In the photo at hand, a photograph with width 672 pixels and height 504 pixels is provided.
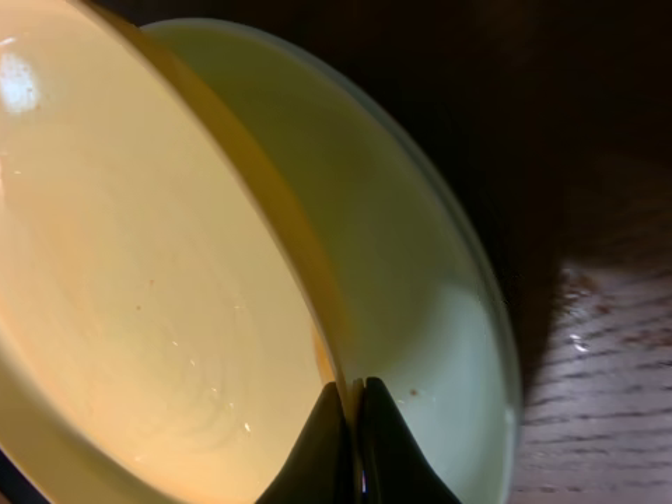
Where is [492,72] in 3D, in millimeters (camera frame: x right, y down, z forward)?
(33, -38, 95)

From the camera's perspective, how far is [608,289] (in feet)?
0.319

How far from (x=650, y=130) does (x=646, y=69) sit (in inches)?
0.44

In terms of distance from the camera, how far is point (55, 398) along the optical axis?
0.559 ft

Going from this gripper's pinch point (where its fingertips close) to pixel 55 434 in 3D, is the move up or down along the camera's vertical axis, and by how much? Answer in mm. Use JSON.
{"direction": "down", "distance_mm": 34}

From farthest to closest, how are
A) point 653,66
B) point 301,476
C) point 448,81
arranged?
1. point 448,81
2. point 653,66
3. point 301,476

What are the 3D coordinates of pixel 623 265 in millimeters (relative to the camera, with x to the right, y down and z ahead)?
(60, 3, 94)

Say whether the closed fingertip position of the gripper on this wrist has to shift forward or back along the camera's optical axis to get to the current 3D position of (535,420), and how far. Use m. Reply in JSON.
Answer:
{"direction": "forward", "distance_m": 0.023}

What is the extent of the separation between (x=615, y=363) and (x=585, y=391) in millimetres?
11

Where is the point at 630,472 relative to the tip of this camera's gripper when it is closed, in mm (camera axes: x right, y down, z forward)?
(71, 19, 14)

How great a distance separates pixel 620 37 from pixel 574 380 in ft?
0.247

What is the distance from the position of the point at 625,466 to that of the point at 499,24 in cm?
10.7

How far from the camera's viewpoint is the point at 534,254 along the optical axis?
103mm

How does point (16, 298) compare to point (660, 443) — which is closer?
point (660, 443)

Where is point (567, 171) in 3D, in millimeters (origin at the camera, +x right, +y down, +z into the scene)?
(48, -17, 94)

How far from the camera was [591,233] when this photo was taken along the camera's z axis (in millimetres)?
95

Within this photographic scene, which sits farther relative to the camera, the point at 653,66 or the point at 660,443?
the point at 660,443

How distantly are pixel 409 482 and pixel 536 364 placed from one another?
0.069 m

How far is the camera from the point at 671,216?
86 millimetres

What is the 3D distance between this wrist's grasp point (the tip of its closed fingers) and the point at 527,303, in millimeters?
52

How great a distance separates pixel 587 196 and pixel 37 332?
0.585ft

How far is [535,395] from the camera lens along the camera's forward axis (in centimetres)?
11.6

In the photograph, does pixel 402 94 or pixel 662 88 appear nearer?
pixel 662 88

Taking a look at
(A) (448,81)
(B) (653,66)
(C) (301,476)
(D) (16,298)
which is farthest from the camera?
(D) (16,298)

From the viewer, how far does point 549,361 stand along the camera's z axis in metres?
0.110

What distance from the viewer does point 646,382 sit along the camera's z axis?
9.9 centimetres

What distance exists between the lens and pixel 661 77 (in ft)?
0.262
